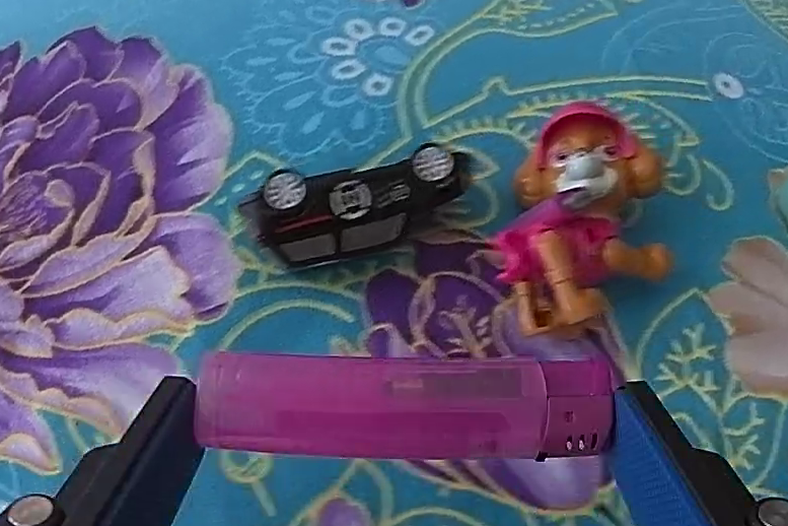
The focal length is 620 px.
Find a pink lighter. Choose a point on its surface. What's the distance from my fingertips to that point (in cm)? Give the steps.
Where the fingertips would meet: at (398, 379), depth: about 13.1 cm
Pink lighter: at (404, 407), depth: about 10.5 cm
Ahead = object depth - fingertip depth = 10.5 - 13.1 = -2.6 cm
Right of the fingertips: about 0.1 cm
Down from the fingertips: about -0.1 cm
Distance = sqrt(ahead^2 + right^2 + down^2) = sqrt((-2.6)^2 + 0.1^2 + (-0.1)^2) = 2.6 cm
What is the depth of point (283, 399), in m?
0.103
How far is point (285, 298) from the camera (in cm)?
18.9
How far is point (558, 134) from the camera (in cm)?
19.8
